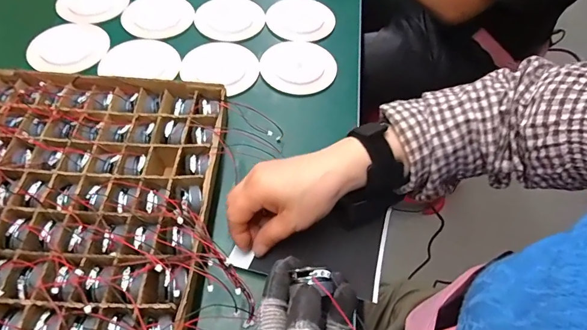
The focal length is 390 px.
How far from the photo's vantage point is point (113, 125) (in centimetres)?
41.7

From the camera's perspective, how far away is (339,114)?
1.681 feet

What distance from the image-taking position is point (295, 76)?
1.690 ft

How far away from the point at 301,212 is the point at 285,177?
0.03 metres

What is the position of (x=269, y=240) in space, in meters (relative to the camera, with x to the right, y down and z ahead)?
(-0.022, 0.069, 0.361)

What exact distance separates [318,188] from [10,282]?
259 millimetres

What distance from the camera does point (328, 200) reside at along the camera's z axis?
345mm

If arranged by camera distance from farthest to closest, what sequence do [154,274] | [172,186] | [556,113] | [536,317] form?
1. [172,186]
2. [154,274]
3. [556,113]
4. [536,317]

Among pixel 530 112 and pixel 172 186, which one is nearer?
pixel 530 112

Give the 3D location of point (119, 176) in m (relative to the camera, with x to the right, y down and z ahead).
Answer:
(-0.166, 0.011, 0.379)

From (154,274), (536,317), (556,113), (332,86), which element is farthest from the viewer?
(332,86)

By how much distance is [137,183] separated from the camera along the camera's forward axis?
376 mm

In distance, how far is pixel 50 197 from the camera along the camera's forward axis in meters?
0.36

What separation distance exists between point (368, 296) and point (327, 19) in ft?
1.36

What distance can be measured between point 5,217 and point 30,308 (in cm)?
9.0

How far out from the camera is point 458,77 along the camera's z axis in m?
0.77

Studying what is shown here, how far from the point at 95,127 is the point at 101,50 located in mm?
179

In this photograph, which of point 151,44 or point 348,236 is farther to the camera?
point 151,44

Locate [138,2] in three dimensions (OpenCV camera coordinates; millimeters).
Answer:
(-231, -242, 588)

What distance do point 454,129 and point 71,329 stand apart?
1.136 feet

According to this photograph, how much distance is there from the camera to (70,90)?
0.44 metres

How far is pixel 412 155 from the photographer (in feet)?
1.10

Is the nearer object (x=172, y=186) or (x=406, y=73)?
(x=172, y=186)
